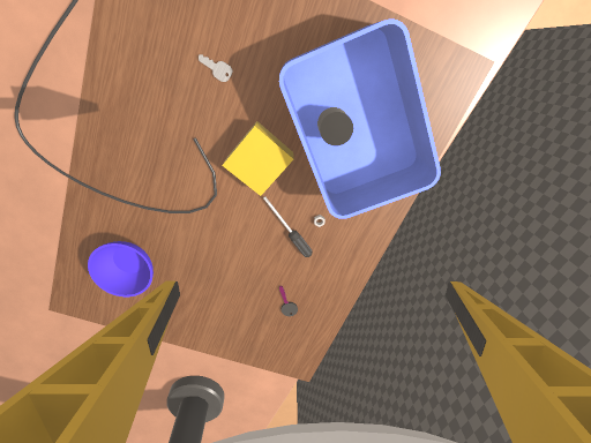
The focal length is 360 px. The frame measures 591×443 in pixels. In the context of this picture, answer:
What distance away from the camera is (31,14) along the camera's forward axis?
0.367m

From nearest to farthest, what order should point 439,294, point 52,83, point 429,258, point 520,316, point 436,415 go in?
point 52,83, point 520,316, point 436,415, point 439,294, point 429,258

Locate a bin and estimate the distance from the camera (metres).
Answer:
[376, 111], 0.410 metres

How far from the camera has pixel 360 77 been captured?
0.395m

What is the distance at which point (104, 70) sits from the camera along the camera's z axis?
15.35 inches

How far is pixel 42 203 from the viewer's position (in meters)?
0.454

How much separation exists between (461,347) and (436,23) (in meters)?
0.591

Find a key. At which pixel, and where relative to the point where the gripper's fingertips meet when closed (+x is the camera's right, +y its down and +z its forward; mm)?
(217, 68), offset (-90, -189, 247)

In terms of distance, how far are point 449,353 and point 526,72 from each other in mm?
670

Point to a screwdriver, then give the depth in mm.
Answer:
(293, 234), 463 mm

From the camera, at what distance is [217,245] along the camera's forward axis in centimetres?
48.3

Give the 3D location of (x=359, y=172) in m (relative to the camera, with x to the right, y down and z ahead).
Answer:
(0.078, -0.059, 0.440)

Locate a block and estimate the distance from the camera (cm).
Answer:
(259, 158), 40.2 cm

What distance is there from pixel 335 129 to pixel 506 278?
0.498m

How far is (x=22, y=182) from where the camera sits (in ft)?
1.449

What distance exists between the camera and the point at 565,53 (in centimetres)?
76.0

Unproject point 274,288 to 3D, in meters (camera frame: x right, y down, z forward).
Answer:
(-0.030, 0.095, 0.514)

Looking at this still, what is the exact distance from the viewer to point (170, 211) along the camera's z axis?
45.7cm

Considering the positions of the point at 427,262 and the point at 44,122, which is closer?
the point at 44,122

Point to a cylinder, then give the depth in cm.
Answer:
(335, 126), 38.2 cm

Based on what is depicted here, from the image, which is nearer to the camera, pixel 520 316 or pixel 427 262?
pixel 520 316

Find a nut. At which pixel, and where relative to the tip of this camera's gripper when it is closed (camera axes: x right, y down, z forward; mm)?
[321, 223], offset (27, -24, 327)

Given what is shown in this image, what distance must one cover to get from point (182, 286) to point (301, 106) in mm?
293
